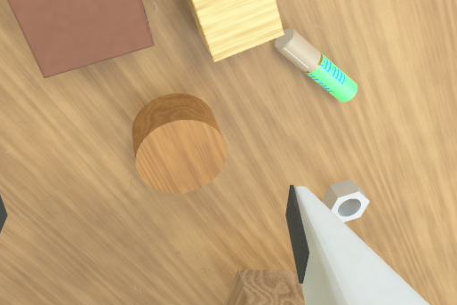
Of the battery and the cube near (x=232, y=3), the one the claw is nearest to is the cube.
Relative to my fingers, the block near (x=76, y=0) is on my left.
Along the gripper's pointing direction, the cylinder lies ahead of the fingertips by 66 mm.
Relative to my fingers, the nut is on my right.
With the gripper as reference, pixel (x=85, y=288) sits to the left.
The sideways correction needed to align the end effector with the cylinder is 6 mm to the right.
